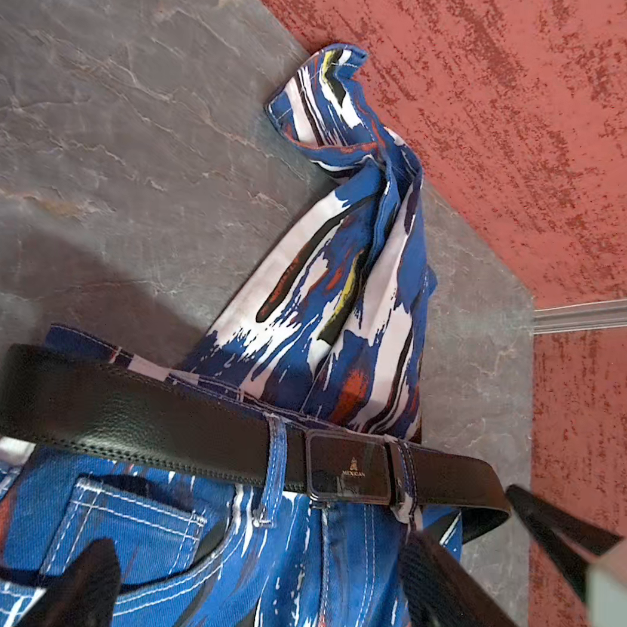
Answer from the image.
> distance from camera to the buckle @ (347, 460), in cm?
27.7 centimetres
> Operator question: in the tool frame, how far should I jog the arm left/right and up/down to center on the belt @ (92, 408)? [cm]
7.3 centimetres left and 2.1 centimetres down
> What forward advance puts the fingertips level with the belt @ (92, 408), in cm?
7.9 centimetres
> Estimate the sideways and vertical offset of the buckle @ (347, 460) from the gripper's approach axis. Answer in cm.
5.9 centimetres right and 11.4 centimetres down
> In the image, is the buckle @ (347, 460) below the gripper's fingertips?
no
